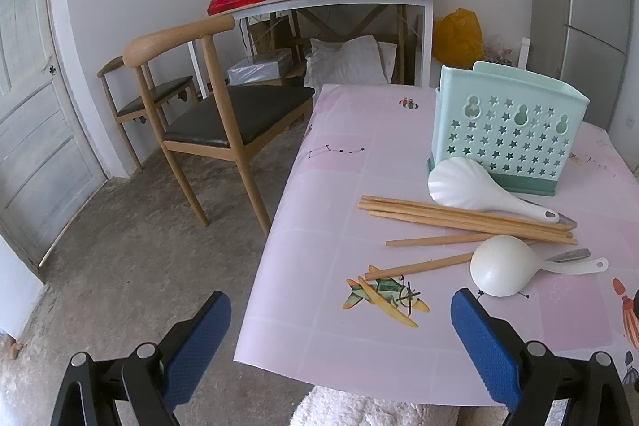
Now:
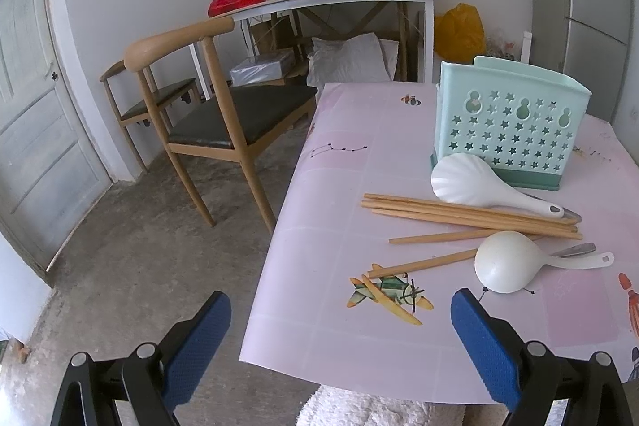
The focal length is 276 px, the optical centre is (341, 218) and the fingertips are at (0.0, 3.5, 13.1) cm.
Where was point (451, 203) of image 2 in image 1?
[448, 207]
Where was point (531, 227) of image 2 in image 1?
[527, 231]
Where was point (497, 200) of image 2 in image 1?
[494, 205]
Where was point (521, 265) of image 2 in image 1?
[516, 269]
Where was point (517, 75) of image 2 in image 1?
[516, 81]
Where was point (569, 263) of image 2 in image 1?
[564, 268]
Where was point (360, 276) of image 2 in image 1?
[356, 277]
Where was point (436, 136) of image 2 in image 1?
[433, 140]
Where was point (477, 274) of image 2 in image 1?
[473, 278]
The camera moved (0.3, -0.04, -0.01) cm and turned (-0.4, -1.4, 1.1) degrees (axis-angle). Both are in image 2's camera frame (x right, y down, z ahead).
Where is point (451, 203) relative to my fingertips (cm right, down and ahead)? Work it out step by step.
In image 1: (448, 207)
Lens distortion: small
Corrected for the turn = (448, 207) rotated by (0.4, 1.4, -1.1) degrees = (456, 203)
Parallax in x = 456 - 451 = 5 px, too small to triangulate
Depth by eye ~ 25.1 cm
Right of the camera ~ 10.5 cm
Down from the camera ~ -1.4 cm
From the fingertips = (right, down, depth) - fingertips = (10.5, -1.4, 25.1) - (0.0, 3.5, 13.1) = (10.5, -4.9, 12.0) cm
Is that point where the fingertips would close? no
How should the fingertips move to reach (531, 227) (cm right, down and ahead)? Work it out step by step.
In image 1: (527, 231)
Lens distortion: too large to triangulate
Depth by eye ~ 21.5 cm
Right of the camera ~ 17.8 cm
Down from the camera ~ 0.8 cm
From the fingertips = (right, down, depth) - fingertips = (17.8, 0.8, 21.5) - (0.0, 3.5, 13.1) = (17.8, -2.7, 8.4) cm
Is that point where the fingertips would close? no
